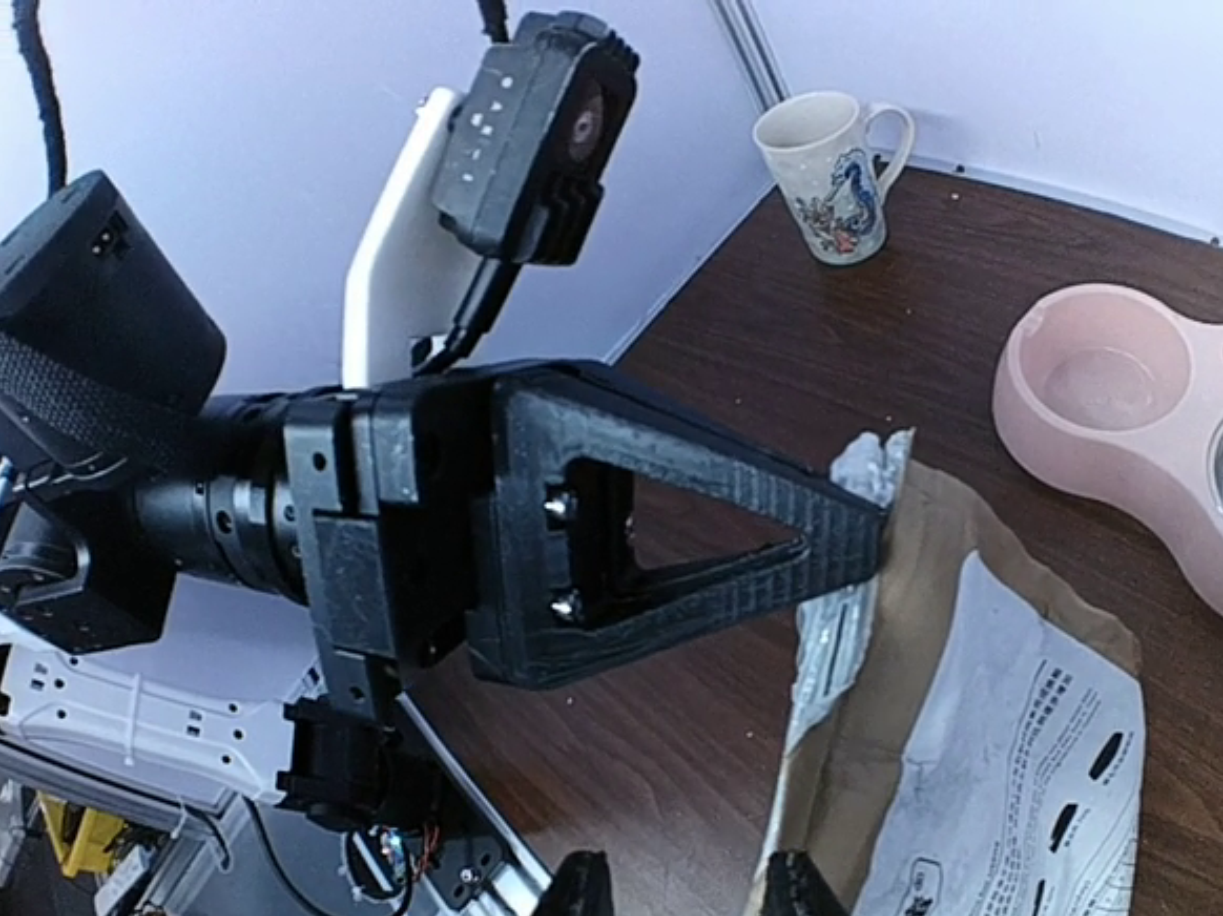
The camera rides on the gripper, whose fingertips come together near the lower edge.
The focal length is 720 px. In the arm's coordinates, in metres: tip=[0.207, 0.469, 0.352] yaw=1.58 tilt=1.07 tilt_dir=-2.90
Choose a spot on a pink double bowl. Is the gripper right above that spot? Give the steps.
Pink double bowl: pixel (1171, 419)
Spot straight below the gripper: (923, 905)
Error right in the image: about 0.212 m
Error up in the image: about 0.242 m
Image right, in the arm's axes = (cos(yaw), sin(yaw)) = (cos(1.58), sin(1.58)) = (-0.009, 1.000)
Image up, in the arm's axes = (-sin(yaw), cos(yaw)) = (-1.000, -0.009)
Move = error right * image right + error up * image up = 0.212 * (-0.009, 1.000) + 0.242 * (-1.000, -0.009) = (-0.244, 0.210) m
Goal = tip + move = (0.207, 0.469) + (-0.244, 0.210) = (-0.037, 0.679) m
Length of the move = sqrt((-0.244)^2 + 0.210^2) = 0.322 m
Lined up (within 0.02 m)? 0.322 >= 0.02, so no
